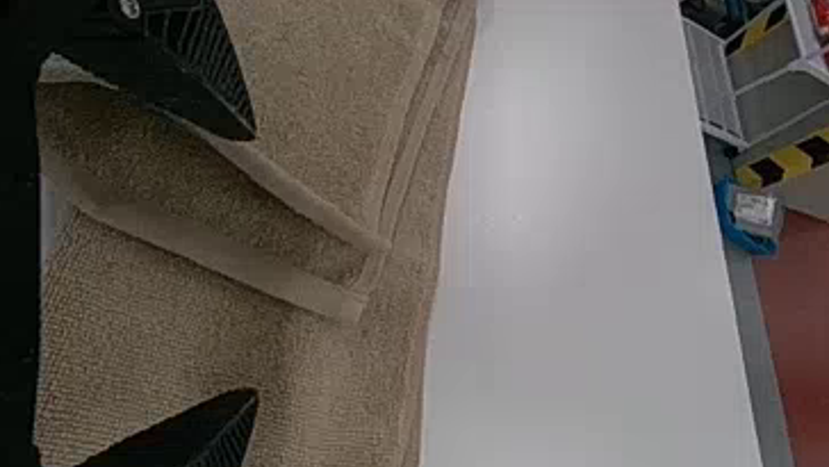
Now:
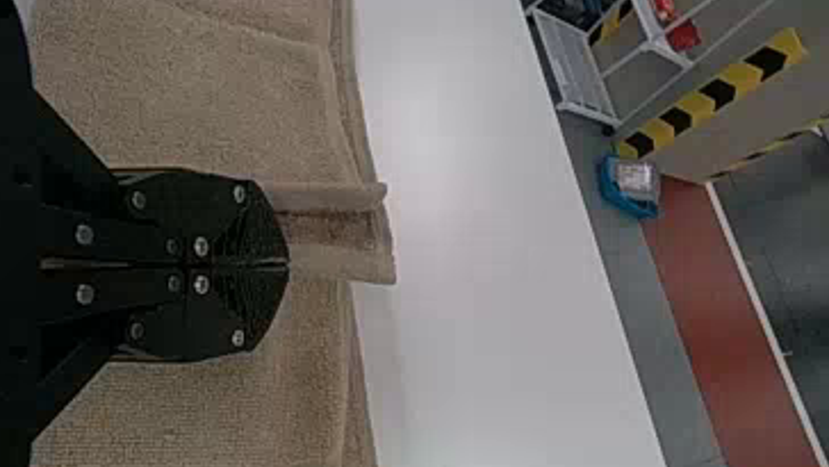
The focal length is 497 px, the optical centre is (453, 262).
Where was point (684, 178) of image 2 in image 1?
[810, 214]
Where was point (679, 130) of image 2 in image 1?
[819, 163]
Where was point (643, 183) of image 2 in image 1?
[763, 217]
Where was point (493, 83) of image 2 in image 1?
[641, 134]
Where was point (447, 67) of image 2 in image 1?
[592, 114]
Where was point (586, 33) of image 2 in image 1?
[724, 40]
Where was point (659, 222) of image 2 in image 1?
[774, 261]
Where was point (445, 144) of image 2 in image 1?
[579, 212]
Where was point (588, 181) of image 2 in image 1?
hidden
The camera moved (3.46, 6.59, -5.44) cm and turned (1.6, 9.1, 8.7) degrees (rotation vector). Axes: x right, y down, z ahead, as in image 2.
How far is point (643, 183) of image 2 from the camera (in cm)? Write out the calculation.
Match in image 1: (763, 217)
Lens distortion: small
Without the rotation = (763, 217) rotated by (-1.6, -9.1, -8.7) degrees = (654, 197)
Parallax in y = 197 - 183 = 14 px
Pixels from centre = 197 - 262 = -65 px
Depth = (focal length * move down - pixels from centre * move ahead) / parallax = (497 * 6.59 - (-65) * (-5.44)) / 14 = (3275.23 - 353.6) / 14 = 2921.63 / 14 = 208.7 cm
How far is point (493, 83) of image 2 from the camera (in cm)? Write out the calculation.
Match in image 1: (641, 134)
Lens distortion: small
Without the rotation = (641, 134) rotated by (-1.6, -9.1, -8.7) degrees = (535, 134)
Parallax in y = 134 - 83 = 51 px
Pixels from centre = 134 - 262 = -128 px
Depth = (focal length * move down - pixels from centre * move ahead) / parallax = (497 * 6.59 - (-128) * (-5.44)) / 51 = (3275.23 - 696.32) / 51 = 2578.91 / 51 = 50.6 cm
